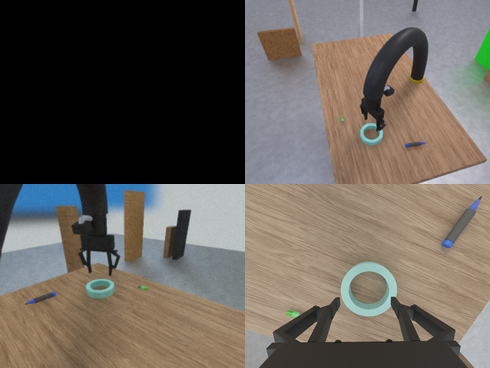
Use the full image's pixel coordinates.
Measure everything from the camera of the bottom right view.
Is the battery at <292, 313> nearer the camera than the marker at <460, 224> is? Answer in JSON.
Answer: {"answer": false}
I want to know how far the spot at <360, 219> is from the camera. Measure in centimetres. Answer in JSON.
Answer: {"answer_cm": 21}
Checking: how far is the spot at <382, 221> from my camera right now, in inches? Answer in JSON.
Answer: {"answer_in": 8}
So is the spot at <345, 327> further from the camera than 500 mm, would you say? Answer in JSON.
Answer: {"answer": false}
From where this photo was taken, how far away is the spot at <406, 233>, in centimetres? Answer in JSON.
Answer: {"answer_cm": 22}
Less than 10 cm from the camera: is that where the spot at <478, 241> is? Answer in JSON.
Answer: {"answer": false}
